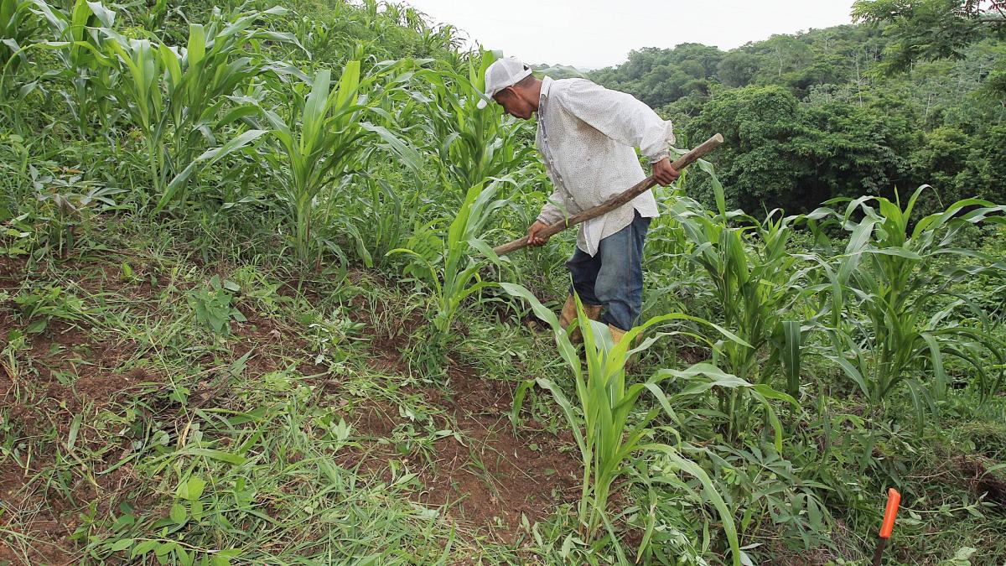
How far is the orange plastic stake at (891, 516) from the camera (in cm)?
153.9
